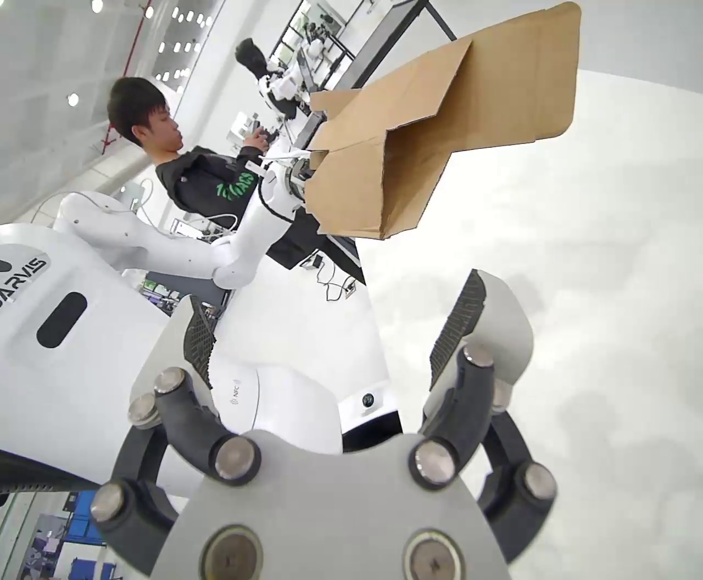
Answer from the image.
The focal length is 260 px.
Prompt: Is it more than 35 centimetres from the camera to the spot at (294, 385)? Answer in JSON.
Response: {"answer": true}

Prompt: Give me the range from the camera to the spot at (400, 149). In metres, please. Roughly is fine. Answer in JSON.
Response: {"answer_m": 0.22}

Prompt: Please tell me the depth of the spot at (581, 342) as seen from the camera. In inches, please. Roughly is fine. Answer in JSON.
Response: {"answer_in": 11}

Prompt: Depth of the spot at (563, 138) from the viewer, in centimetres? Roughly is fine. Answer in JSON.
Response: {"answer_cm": 40}

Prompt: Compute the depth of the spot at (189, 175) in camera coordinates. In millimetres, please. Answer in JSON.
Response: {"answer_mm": 941}

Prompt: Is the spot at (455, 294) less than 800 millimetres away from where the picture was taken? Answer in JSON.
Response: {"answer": true}

